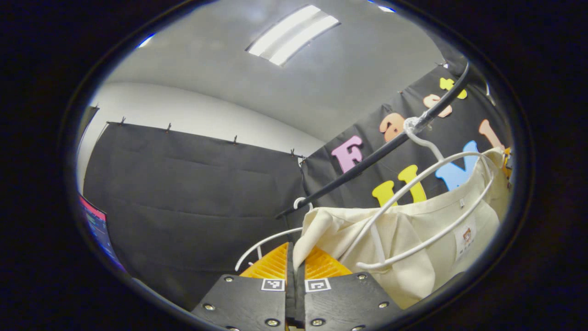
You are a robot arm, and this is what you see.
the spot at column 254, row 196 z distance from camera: 97 centimetres.
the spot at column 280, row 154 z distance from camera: 145 centimetres.
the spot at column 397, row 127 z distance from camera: 80 centimetres.
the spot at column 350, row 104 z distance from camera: 228 centimetres.
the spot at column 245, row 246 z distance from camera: 69 centimetres.
